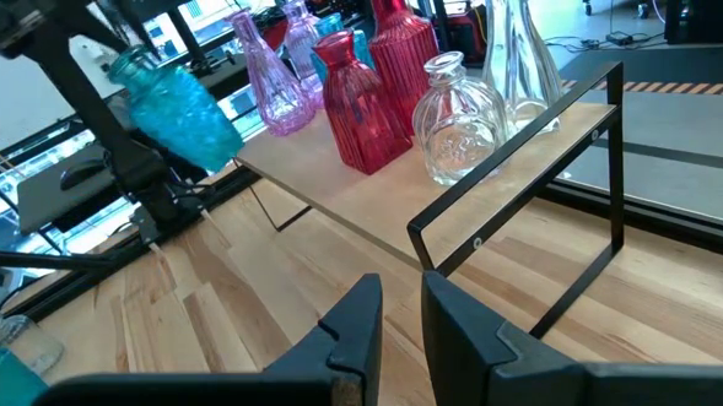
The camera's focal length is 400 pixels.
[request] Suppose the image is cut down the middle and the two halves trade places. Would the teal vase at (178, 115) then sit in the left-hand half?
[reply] no
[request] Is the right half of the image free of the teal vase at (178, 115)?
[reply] yes
